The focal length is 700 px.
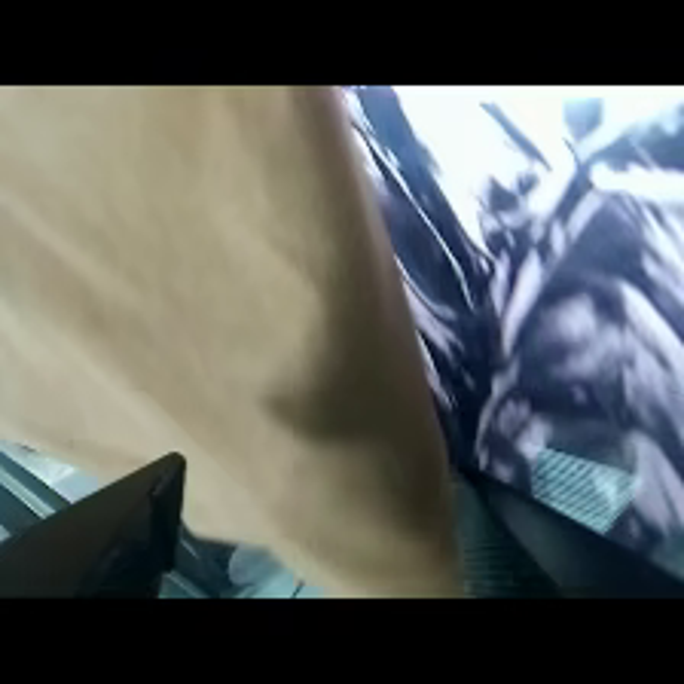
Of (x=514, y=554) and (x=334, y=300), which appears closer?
(x=514, y=554)

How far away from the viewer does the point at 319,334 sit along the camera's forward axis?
0.657ft

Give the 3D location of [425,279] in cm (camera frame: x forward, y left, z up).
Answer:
(18.3, -3.3, 2.6)

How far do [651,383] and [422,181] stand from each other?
0.068 m

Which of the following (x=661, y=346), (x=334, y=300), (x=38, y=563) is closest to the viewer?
(x=38, y=563)

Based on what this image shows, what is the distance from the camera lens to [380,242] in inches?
7.25

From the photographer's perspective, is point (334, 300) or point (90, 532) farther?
point (334, 300)

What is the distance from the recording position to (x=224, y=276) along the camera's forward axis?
0.705 feet

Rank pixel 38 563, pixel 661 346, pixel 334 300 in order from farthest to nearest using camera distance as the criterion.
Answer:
pixel 334 300
pixel 661 346
pixel 38 563

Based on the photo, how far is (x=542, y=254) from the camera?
0.501 ft

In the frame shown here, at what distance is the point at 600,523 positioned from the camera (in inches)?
7.25

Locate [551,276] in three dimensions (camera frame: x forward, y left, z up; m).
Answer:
(0.154, -0.055, 0.023)

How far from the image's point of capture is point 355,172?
0.177 meters

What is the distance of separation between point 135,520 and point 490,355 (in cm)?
9.9

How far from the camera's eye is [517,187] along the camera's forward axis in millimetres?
148

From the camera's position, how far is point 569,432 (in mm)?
175

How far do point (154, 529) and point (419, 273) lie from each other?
9.4 centimetres

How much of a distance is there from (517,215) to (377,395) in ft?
0.227

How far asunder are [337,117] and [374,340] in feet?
0.195

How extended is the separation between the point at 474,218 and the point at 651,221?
4.0 centimetres

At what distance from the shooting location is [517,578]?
0.125 metres

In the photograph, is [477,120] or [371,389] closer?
[477,120]

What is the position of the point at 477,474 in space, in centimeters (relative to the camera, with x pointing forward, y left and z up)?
(15.3, -3.9, -2.1)
